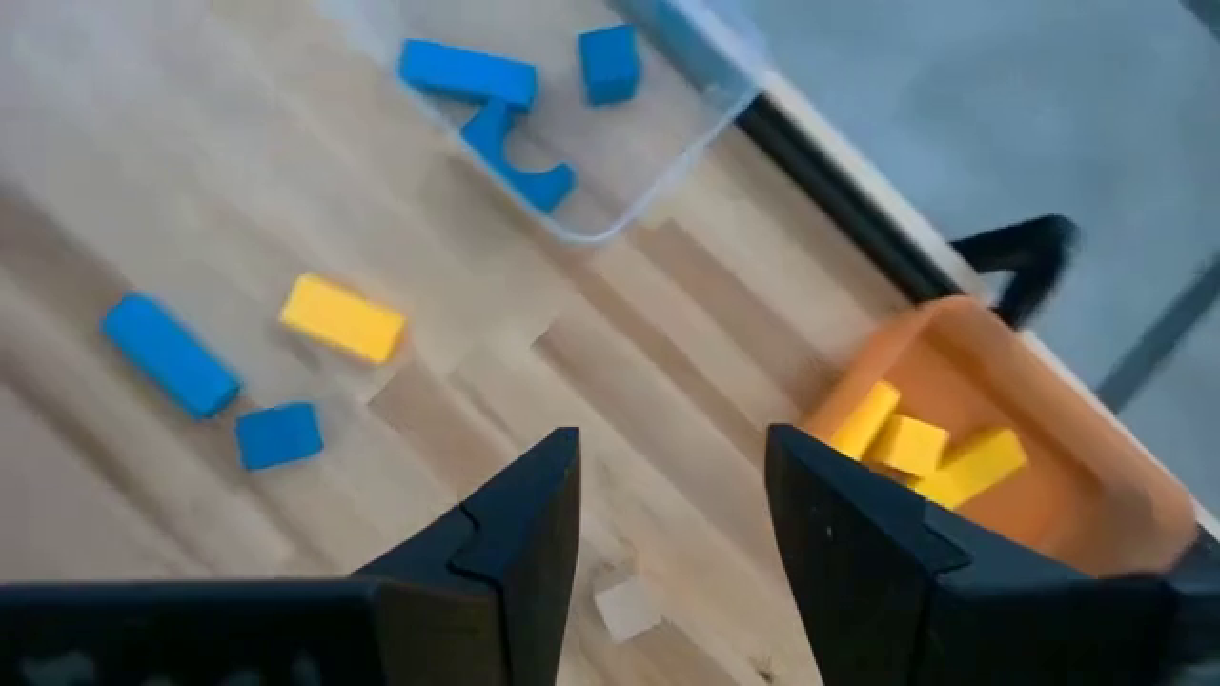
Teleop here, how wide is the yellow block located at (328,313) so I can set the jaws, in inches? Approx. 1.2 inches
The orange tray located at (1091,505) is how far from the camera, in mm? Approx. 382 millimeters
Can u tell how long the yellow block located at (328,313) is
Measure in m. Approx. 0.064 meters
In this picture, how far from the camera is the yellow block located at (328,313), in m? Approx. 0.347 meters
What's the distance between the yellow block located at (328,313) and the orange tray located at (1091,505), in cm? Approx. 47.4 centimeters
